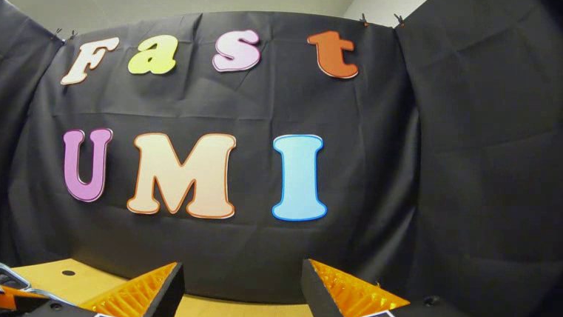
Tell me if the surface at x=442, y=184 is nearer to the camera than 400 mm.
no
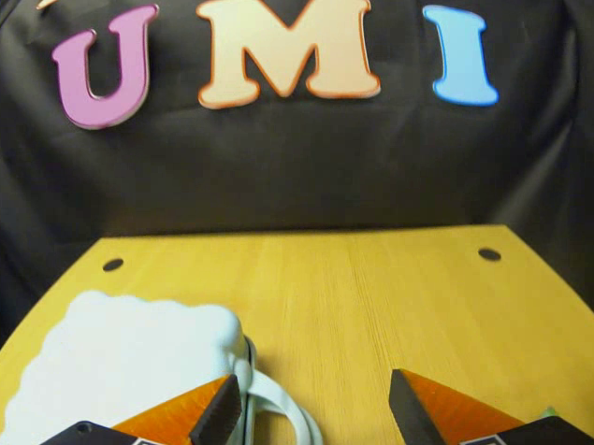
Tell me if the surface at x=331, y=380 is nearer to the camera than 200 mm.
no
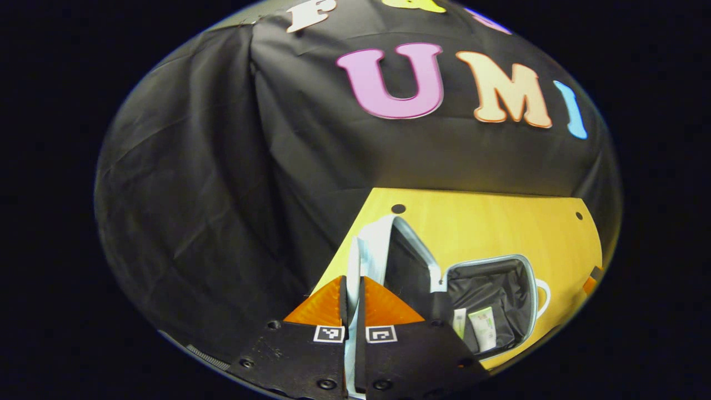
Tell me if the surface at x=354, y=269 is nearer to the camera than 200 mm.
yes
